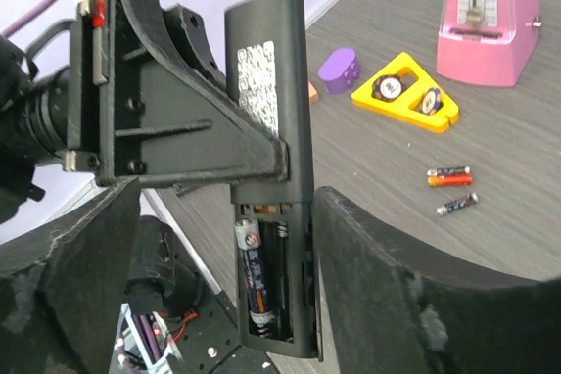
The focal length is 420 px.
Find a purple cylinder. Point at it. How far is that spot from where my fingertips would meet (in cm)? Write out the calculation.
Where the fingertips would meet: pixel (224, 193), depth ≈ 14.9 cm
Purple cylinder: pixel (339, 72), depth ≈ 59.0 cm
Ahead = object depth - fingertip depth = 59.0 - 14.9 = 44.1 cm
Right of the fingertips ≈ 15.1 cm
Down from the fingertips ≈ -11.8 cm
Distance = √(ahead² + right² + down²) = √(44.1² + 15.1² + (-11.8)²) = 48.1 cm
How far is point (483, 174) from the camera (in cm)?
45.5
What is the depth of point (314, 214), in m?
0.147
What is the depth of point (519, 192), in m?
0.429
